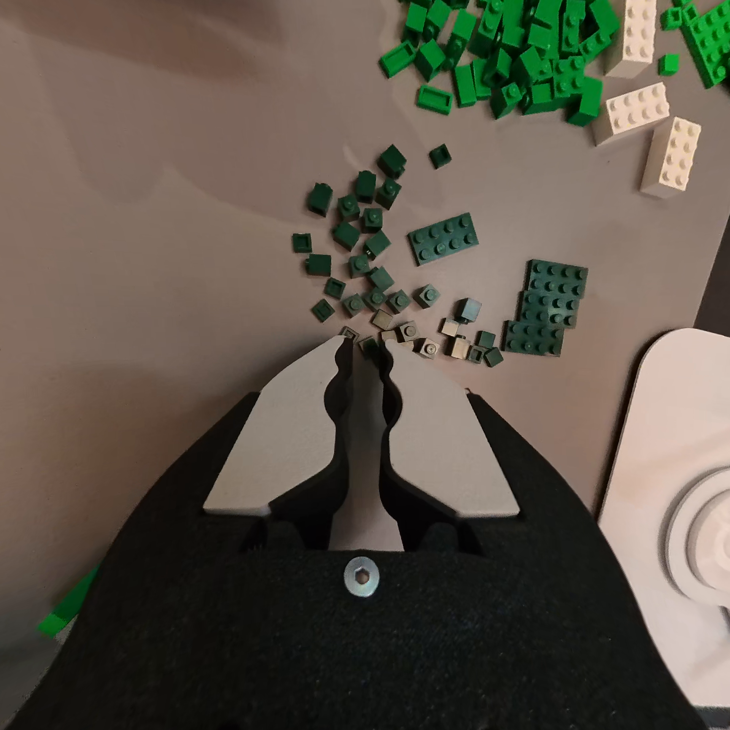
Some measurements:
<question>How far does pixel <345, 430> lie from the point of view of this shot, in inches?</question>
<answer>6.0in</answer>
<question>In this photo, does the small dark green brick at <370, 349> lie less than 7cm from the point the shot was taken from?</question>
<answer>No</answer>
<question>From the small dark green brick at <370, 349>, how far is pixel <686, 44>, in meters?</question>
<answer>0.228m</answer>
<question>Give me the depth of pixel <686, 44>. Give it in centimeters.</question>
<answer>15.8cm</answer>
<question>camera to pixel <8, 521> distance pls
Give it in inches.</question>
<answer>5.3in</answer>
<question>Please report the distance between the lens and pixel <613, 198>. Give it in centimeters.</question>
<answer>16.1cm</answer>
